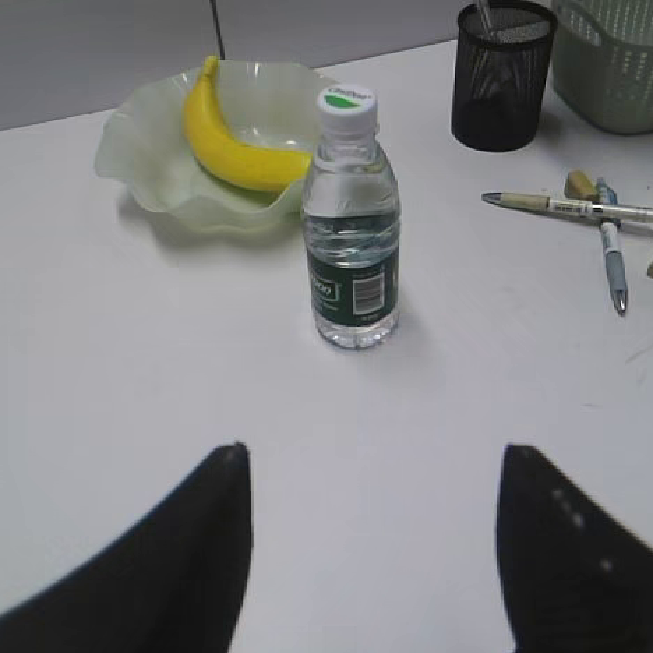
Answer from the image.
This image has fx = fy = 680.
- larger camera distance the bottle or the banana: The banana
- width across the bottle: 5.5 centimetres
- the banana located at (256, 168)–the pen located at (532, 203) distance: 21.8 centimetres
